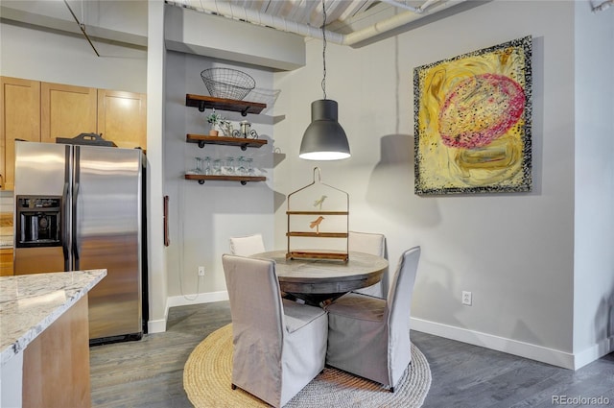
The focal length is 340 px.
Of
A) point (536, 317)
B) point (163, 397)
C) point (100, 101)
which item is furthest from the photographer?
point (100, 101)

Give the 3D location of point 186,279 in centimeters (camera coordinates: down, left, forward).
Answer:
(91, 144, 403)

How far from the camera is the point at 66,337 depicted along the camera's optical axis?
1.30 meters

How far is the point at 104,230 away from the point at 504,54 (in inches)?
140

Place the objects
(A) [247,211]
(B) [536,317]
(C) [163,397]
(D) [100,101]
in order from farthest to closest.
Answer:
(A) [247,211] > (D) [100,101] > (B) [536,317] > (C) [163,397]

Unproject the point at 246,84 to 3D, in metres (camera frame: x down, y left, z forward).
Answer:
(-1.54, 0.78, 4.34)

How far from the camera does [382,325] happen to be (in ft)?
7.05

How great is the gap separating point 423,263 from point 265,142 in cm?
233

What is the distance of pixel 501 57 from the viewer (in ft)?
8.71

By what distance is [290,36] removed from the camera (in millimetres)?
4148

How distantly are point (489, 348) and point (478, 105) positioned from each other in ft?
6.54

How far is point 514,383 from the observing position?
2.22 m

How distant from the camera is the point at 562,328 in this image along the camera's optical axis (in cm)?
243

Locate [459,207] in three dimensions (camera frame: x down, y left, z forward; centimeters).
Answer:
(3, -132, 293)

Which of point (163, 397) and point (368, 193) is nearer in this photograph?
point (163, 397)

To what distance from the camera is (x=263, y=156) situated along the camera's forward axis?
4.47 meters

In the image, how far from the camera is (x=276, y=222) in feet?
14.7

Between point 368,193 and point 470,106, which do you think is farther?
point 368,193

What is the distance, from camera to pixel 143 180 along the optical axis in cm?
321

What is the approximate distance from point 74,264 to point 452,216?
322cm

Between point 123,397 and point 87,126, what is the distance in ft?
8.06

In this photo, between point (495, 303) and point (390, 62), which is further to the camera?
point (390, 62)

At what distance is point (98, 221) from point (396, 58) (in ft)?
10.2
